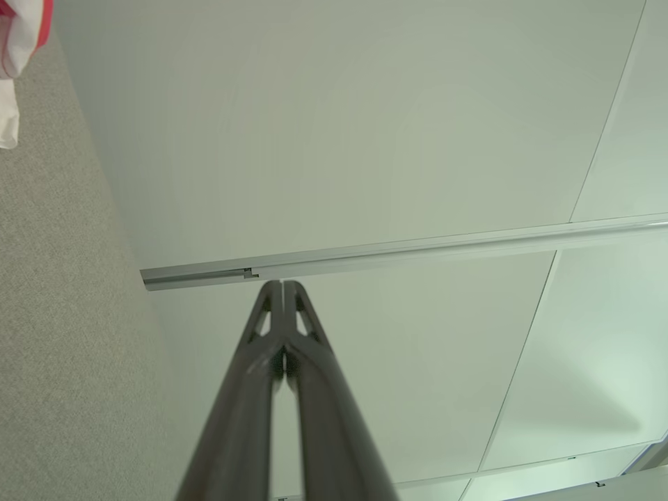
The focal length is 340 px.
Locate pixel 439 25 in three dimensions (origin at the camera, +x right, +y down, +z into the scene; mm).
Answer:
(148, -318, 493)

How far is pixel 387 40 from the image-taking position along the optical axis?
0.49 meters

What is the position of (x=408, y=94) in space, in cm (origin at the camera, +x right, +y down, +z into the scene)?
(11.1, -23.8, 53.4)

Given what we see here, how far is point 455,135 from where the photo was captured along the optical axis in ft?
1.90

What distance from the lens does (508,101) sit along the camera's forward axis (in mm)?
567

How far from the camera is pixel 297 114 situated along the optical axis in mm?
521

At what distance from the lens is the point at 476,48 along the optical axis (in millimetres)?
519

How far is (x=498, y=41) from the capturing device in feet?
1.71

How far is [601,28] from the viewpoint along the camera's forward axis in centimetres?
53.8

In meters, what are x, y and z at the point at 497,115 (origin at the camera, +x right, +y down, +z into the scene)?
(0.259, -0.216, 0.574)

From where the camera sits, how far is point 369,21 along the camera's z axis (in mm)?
476

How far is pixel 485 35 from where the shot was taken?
51.3 cm
